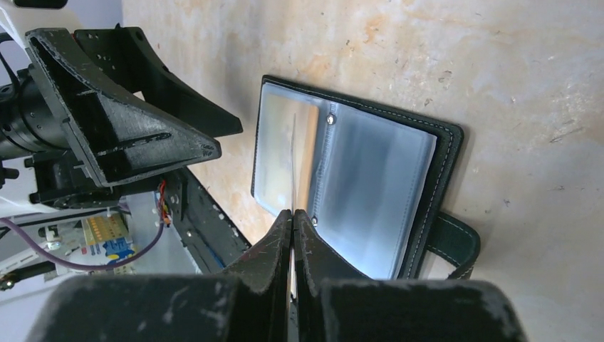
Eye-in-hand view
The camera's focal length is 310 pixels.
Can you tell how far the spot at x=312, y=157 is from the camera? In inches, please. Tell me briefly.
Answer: The spot at x=312, y=157 has a depth from the camera of 7.8 in.
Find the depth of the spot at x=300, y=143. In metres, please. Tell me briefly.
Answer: Seen from the camera, the spot at x=300, y=143 lies at a depth of 0.204 m.
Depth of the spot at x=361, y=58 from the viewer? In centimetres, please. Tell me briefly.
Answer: The range from the camera to the spot at x=361, y=58 is 16.9 cm.
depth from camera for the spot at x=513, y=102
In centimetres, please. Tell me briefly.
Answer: The distance from the camera to the spot at x=513, y=102 is 11.7 cm.
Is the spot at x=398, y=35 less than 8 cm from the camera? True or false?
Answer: False
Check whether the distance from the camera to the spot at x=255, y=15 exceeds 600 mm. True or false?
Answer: False
